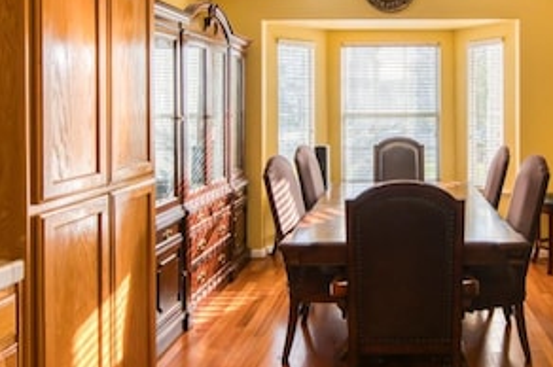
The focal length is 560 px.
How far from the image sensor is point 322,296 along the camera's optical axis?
295cm

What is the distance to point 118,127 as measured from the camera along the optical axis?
238 cm

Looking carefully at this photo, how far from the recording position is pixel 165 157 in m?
3.66

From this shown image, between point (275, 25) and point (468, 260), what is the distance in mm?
3507

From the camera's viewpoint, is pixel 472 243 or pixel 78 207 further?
pixel 472 243

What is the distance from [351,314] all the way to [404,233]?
1.41 feet

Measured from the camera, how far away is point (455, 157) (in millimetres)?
5816

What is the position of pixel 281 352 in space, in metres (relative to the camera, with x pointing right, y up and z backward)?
(0.05, -0.95, -3.33)

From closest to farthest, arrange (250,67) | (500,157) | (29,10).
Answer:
1. (29,10)
2. (500,157)
3. (250,67)

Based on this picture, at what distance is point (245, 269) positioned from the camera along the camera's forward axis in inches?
202

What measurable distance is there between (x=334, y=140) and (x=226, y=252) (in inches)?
74.4

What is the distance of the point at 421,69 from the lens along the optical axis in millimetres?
5806

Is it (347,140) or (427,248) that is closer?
(427,248)

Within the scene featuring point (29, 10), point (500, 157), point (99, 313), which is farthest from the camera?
point (500, 157)

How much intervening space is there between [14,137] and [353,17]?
3745mm

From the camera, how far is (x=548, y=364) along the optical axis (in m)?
2.90

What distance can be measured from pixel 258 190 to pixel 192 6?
1975 mm

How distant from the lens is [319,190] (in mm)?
4285

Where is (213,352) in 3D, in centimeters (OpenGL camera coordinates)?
(-33, -95, -342)

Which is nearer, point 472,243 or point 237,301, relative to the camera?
point 472,243

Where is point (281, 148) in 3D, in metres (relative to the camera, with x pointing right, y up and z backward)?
(0.07, 0.35, -5.60)

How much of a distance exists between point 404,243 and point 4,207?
141 centimetres

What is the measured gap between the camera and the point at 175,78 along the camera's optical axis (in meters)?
3.72
